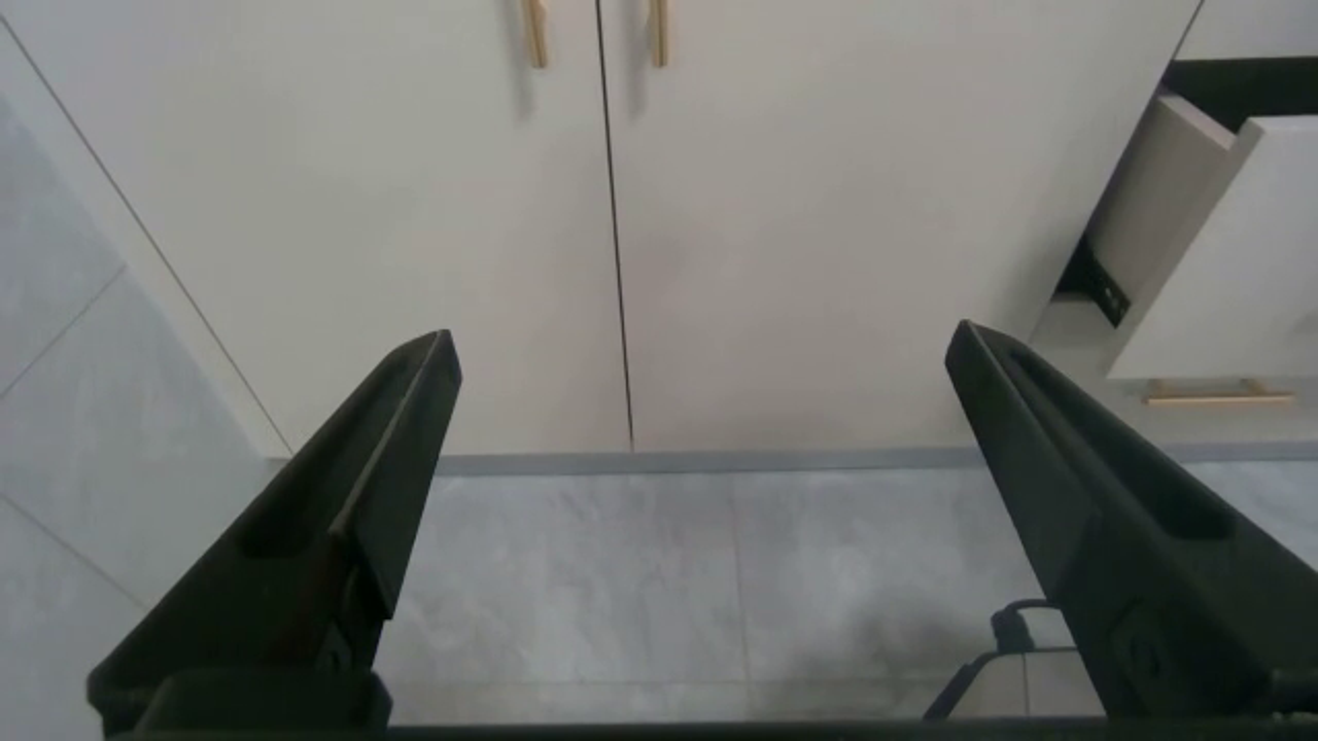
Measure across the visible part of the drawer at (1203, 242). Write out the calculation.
Actual size ≈ 24.1 cm
Edge pixels: (1203, 62), (1203, 377)
Size in pixels = 377 − 62 = 315 px
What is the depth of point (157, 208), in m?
0.53
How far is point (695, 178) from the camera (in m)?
0.53
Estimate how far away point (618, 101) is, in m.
0.48
